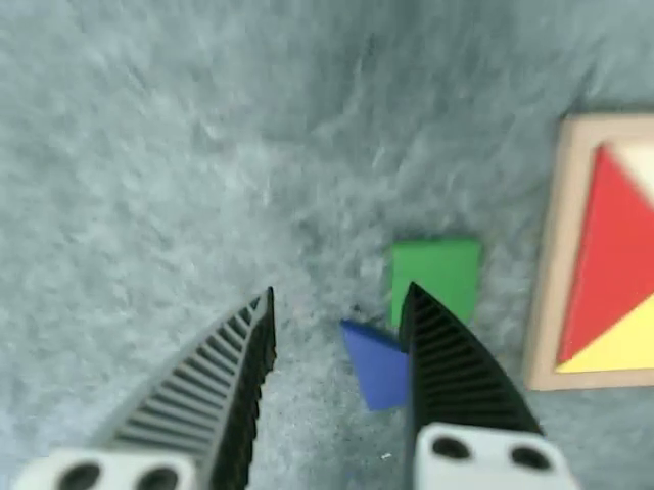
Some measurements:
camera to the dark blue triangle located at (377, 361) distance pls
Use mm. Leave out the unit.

199

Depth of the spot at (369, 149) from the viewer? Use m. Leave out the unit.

0.18

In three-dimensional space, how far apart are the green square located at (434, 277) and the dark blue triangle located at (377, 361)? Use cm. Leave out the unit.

4

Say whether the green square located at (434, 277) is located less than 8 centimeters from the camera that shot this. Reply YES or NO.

NO.

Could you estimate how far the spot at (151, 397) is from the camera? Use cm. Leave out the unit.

9

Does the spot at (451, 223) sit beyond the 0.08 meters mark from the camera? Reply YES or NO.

YES.

